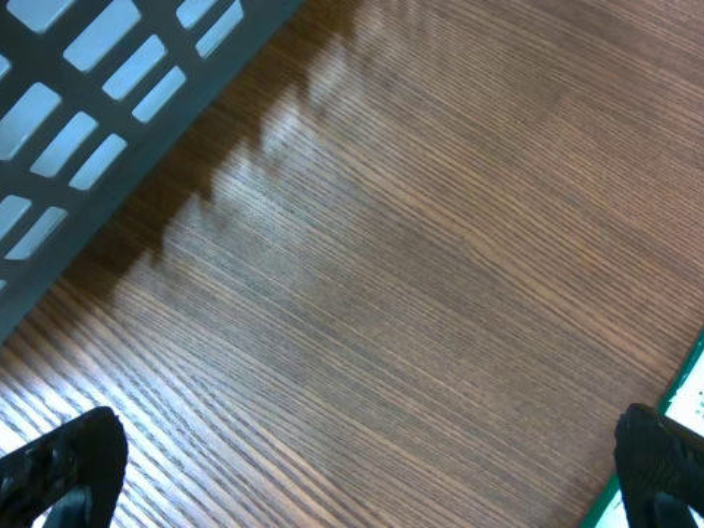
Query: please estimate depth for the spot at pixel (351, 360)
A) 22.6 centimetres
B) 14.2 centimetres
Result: A
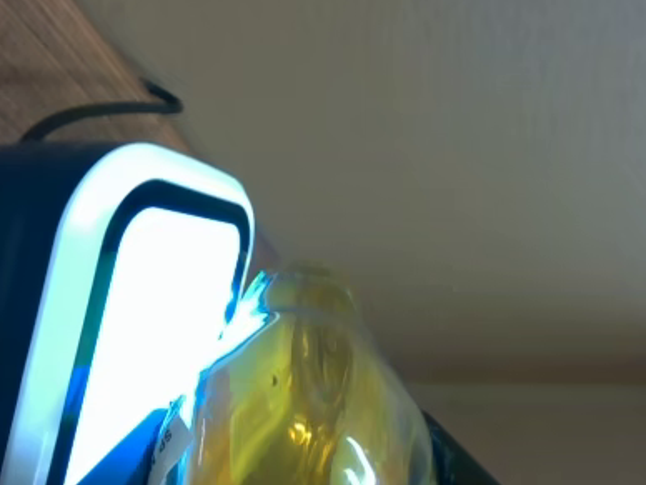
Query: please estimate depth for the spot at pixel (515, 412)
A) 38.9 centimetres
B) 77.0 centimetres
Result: B
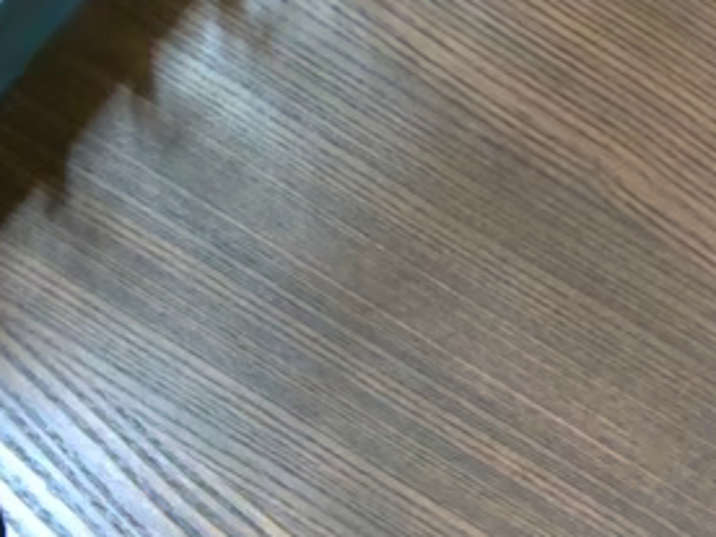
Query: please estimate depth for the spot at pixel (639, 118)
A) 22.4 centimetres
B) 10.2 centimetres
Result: A
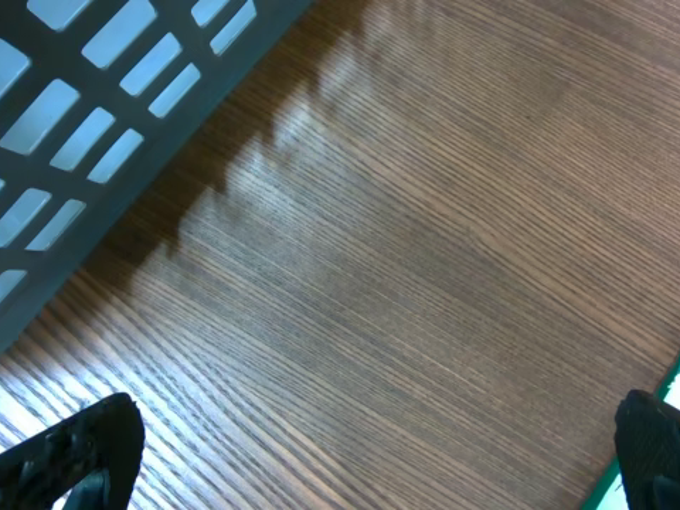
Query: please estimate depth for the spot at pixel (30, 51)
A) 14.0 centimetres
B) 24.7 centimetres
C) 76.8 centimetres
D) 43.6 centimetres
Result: A
